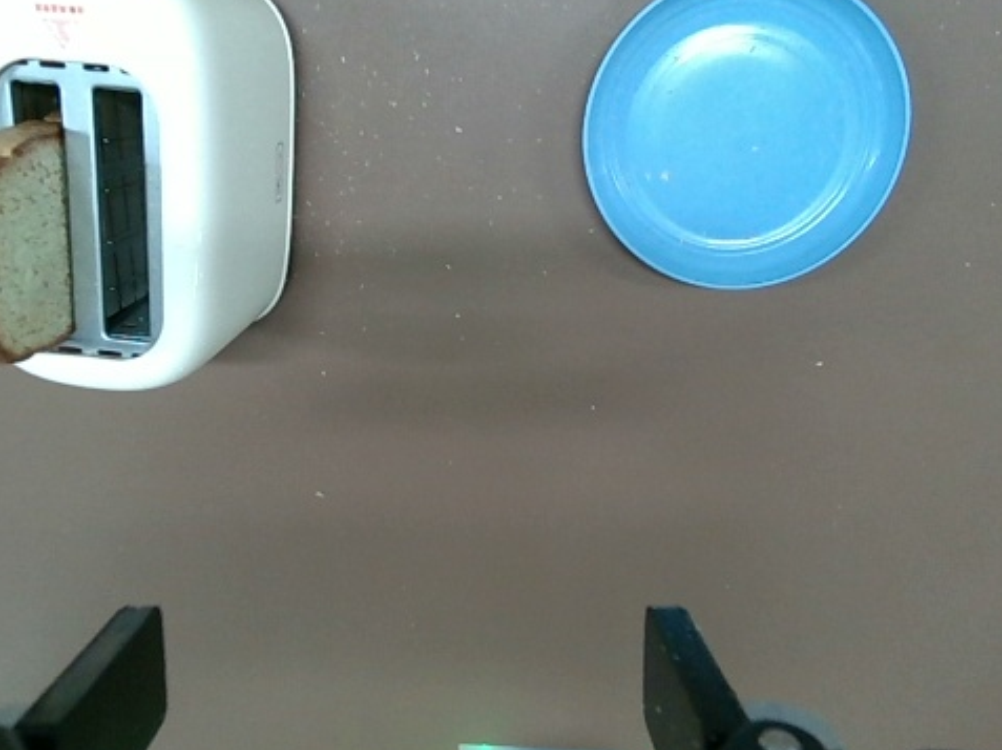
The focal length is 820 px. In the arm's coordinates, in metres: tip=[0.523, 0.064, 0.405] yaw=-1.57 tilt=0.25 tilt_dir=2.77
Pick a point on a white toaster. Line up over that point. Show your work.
White toaster: pixel (223, 118)
Going straight down, the gripper lands at: (498, 213)
Error right in the image ≈ -0.133 m
Error up in the image ≈ 0.077 m
Image right, in the arm's axes = (cos(yaw), sin(yaw)) = (cos(-1.57), sin(-1.57)) = (0.001, -1.000)
Image up, in the arm's axes = (-sin(yaw), cos(yaw)) = (1.000, 0.001)
Move = error right × image right + error up × image up = -0.133 × (0.001, -1.000) + 0.077 × (1.000, 0.001) = (0.077, 0.133) m
Goal = tip + move = (0.523, 0.064) + (0.077, 0.133) = (0.600, 0.197) m
Length of the move = √(0.077² + 0.133²) = 0.154 m
Already lined up (within 0.02 m)? 0.154 ≥ 0.02, so no
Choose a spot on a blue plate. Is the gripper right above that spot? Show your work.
Blue plate: pixel (746, 122)
Going straight down, the gripper lands at: (498, 213)
Error right in the image ≈ 0.159 m
Error up in the image ≈ 0.060 m
Image right, in the arm's axes = (cos(yaw), sin(yaw)) = (cos(-1.57), sin(-1.57)) = (0.001, -1.000)
Image up, in the arm's axes = (-sin(yaw), cos(yaw)) = (1.000, 0.001)
Move = error right × image right + error up × image up = 0.159 × (0.001, -1.000) + 0.060 × (1.000, 0.001) = (0.060, -0.159) m
Goal = tip + move = (0.523, 0.064) + (0.060, -0.159) = (0.583, -0.095) m
Length of the move = √(0.060² + (-0.159)²) = 0.170 m
Lined up (within 0.02 m)? 0.170 ≥ 0.02, so no
